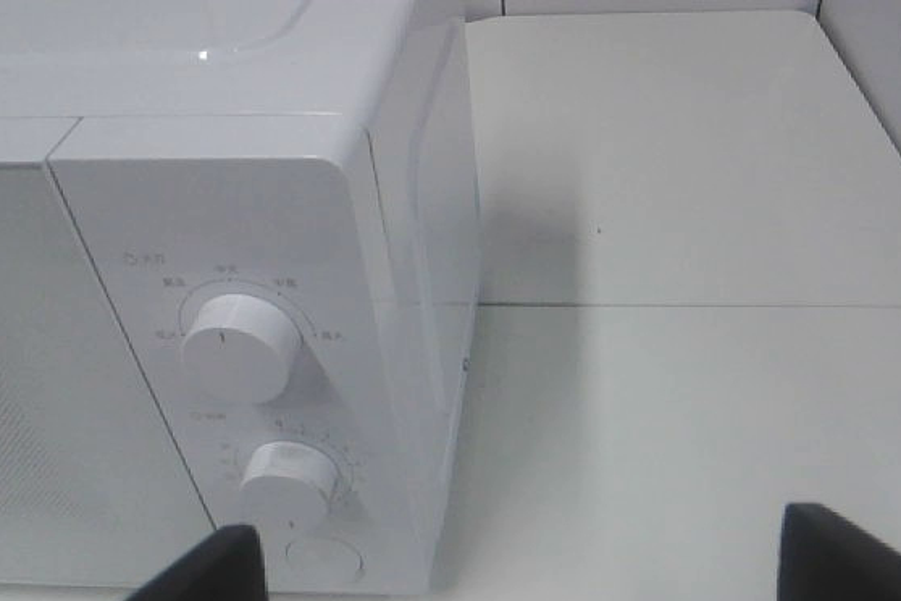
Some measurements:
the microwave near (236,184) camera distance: 24.8 centimetres
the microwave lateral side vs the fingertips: Left
